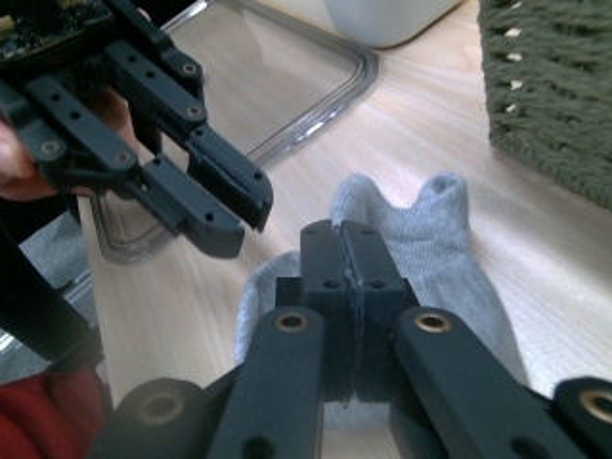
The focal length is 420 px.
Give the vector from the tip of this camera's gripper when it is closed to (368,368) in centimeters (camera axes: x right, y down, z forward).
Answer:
(0.5, 2.0, -3.3)

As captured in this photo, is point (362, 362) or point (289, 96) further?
point (289, 96)

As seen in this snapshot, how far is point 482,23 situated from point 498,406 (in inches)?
5.15

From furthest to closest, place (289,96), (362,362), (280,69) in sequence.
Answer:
(280,69) > (289,96) > (362,362)

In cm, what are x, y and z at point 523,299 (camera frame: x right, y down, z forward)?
(7.2, 2.3, 13.9)

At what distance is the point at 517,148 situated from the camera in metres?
0.166

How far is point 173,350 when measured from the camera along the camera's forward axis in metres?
0.187

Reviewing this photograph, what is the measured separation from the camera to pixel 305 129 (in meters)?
0.238

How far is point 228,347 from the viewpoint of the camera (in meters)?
0.175

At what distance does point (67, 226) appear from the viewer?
1.536 metres

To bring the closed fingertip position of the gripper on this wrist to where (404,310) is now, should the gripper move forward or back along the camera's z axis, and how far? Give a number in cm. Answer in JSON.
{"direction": "back", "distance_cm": 3.5}

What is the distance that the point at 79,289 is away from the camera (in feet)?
4.231

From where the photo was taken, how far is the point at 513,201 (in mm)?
162

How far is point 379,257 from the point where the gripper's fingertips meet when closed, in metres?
0.026

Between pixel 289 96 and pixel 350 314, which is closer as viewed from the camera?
pixel 350 314

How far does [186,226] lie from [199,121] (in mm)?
41

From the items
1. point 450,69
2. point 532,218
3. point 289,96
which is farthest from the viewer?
point 289,96

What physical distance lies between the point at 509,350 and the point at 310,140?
15.4 centimetres

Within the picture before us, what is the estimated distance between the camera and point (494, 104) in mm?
161

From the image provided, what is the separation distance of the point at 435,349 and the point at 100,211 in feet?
0.866

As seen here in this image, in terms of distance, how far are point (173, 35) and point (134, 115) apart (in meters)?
0.302

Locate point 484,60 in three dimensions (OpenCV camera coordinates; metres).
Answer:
(0.064, -0.061, 0.149)

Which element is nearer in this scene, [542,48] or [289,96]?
[542,48]

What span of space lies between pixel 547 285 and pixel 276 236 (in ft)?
0.378

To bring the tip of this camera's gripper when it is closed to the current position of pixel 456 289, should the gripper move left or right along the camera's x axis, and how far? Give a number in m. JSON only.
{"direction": "right", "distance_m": 0.035}

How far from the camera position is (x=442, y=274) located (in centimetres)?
11.9

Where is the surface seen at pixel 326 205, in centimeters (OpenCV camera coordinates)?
(1.0, -1.2, 20.1)
